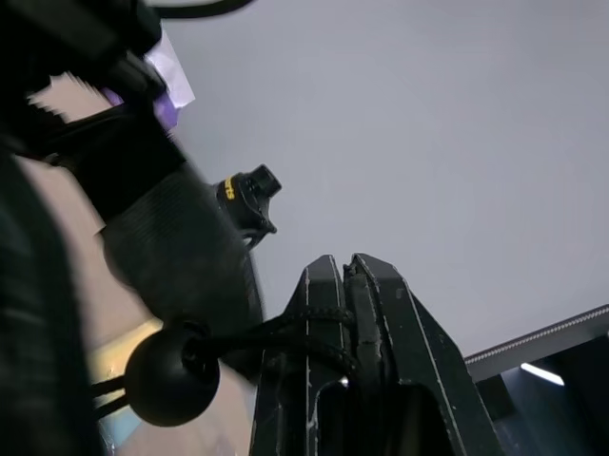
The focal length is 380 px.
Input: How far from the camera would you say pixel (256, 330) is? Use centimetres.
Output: Pixel (256, 330) sits about 7.4 cm away.
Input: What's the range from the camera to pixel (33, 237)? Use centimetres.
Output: It's roughly 6.2 cm from the lens.
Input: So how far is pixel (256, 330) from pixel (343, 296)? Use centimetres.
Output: They're about 1.8 cm apart.
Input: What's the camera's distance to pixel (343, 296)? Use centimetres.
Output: Pixel (343, 296) sits about 7.4 cm away.
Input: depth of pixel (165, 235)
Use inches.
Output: Depth: 4.1 in.
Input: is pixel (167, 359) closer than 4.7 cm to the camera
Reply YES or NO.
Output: NO
